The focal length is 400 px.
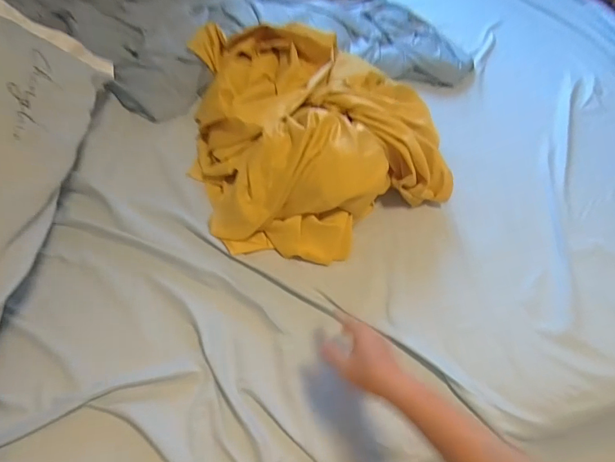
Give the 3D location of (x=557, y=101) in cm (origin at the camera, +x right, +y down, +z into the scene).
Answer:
(61.3, -31.7, 98.8)

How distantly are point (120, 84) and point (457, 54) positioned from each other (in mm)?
826

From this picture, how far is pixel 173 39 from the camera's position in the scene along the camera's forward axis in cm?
89.8

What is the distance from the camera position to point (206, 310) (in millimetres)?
605

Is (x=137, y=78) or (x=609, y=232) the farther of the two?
(x=137, y=78)

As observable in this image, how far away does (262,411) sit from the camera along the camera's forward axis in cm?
54.2

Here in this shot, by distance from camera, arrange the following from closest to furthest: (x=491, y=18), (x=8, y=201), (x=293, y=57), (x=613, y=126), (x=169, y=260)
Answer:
(x=8, y=201), (x=169, y=260), (x=293, y=57), (x=613, y=126), (x=491, y=18)

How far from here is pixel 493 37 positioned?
1140mm

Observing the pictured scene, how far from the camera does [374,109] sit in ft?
2.304

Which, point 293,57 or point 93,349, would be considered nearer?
point 93,349

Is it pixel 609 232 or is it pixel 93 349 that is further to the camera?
pixel 609 232

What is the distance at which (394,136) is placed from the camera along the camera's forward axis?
27.18 inches

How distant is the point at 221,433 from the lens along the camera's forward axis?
52.2 centimetres

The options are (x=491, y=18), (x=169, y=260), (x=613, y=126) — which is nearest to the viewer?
(x=169, y=260)

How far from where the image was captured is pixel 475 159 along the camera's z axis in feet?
2.970

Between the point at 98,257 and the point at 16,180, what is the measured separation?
0.521 feet

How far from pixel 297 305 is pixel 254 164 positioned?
23.9cm

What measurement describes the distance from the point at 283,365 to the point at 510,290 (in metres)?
0.420

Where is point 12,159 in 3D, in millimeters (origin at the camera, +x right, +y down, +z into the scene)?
(-414, -101, 565)

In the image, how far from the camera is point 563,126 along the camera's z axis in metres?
0.934

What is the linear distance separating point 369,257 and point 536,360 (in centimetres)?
30.2

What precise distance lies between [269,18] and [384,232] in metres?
0.590

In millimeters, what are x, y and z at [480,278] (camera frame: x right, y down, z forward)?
(309, 84, 720)
